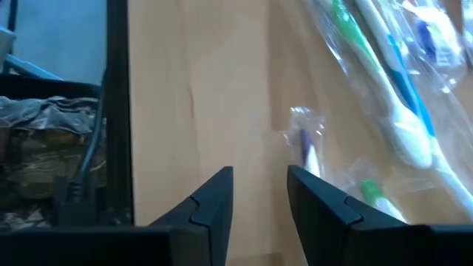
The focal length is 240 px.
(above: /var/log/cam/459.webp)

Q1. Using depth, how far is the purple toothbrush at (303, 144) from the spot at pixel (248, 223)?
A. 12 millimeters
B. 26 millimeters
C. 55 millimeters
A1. C.

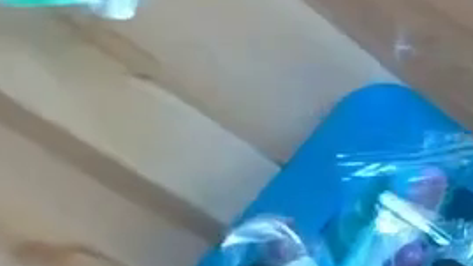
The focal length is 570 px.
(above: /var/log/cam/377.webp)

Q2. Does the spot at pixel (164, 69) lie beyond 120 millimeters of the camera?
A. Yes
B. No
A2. A.

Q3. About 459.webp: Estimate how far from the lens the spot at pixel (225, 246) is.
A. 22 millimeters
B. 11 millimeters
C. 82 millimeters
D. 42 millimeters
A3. C.

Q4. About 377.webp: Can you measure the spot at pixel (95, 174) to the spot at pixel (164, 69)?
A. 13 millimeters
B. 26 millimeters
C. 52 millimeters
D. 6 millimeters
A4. C.

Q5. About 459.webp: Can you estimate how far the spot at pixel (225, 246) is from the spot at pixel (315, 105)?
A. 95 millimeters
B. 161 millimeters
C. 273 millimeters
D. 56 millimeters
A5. A.

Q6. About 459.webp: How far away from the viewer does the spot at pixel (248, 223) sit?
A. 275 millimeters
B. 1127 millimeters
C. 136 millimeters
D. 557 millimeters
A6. C.

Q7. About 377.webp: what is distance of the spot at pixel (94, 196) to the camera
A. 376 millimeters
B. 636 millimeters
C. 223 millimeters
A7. C.

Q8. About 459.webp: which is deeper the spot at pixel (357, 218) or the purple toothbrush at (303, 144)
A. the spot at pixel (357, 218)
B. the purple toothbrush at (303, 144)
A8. B.

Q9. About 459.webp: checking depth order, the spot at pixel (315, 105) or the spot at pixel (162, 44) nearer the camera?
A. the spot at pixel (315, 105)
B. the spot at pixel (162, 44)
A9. A.

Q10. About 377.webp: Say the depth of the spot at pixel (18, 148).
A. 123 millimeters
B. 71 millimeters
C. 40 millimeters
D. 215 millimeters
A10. D.

